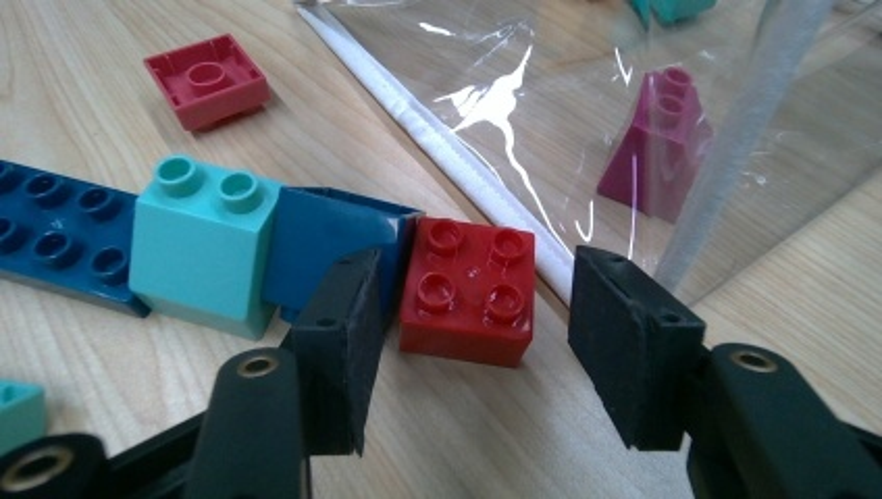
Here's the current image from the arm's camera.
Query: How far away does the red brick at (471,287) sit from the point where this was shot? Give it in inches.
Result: About 4.3 in
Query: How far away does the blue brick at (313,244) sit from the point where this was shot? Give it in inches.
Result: About 4.3 in
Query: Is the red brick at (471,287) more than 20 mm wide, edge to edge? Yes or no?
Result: Yes
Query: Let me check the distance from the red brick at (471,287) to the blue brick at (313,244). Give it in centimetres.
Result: About 4.0 cm
